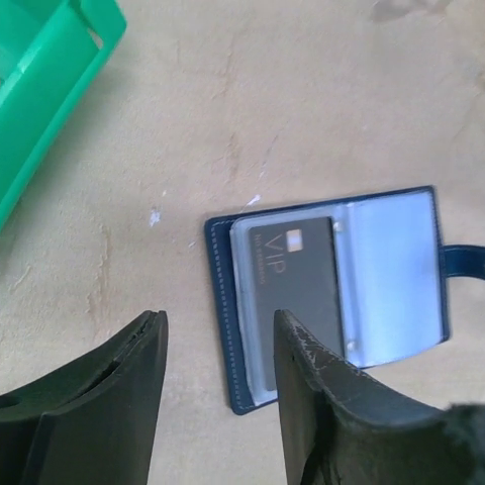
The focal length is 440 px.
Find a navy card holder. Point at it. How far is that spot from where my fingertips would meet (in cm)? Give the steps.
Where the fingertips would meet: at (219, 320), depth ≈ 14.8 cm
Navy card holder: at (347, 262), depth ≈ 24.3 cm
Ahead = object depth - fingertip depth = 24.3 - 14.8 = 9.5 cm
Right of the fingertips ≈ 6.7 cm
Down from the fingertips ≈ -1.6 cm
Distance = √(ahead² + right² + down²) = √(9.5² + 6.7² + (-1.6)²) = 11.7 cm
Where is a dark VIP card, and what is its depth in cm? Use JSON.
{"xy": [293, 253], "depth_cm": 22.8}
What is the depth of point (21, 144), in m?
0.153
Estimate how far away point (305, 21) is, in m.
0.242
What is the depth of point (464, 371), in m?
0.300
